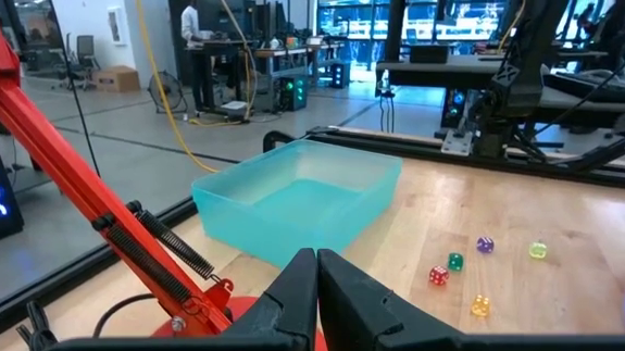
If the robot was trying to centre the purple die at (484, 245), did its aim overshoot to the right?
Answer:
no
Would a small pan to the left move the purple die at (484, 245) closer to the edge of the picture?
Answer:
yes
